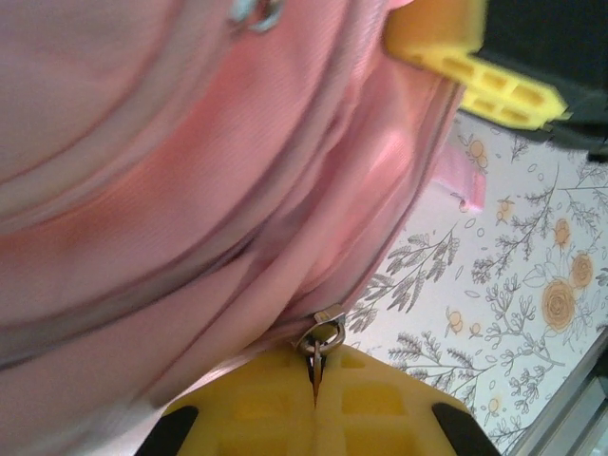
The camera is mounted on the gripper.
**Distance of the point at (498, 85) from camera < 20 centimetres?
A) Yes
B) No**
A) Yes

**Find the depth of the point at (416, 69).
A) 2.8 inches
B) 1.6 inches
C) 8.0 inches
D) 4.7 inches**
D) 4.7 inches

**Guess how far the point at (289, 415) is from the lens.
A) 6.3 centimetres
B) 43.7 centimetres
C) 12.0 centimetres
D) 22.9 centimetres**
A) 6.3 centimetres

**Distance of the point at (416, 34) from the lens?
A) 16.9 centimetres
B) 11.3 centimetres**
B) 11.3 centimetres

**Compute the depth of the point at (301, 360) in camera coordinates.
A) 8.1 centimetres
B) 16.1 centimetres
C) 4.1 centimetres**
A) 8.1 centimetres

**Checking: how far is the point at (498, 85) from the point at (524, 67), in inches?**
0.4 inches.

